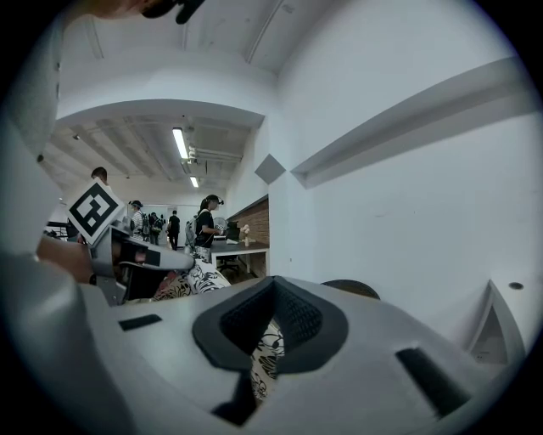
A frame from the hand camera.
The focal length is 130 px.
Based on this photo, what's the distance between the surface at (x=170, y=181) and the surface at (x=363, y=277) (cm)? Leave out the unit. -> 704.5
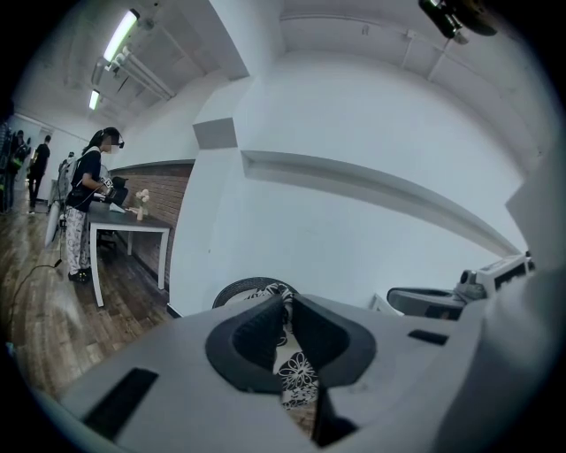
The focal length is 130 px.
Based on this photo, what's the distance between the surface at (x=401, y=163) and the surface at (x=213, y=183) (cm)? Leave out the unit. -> 122.1
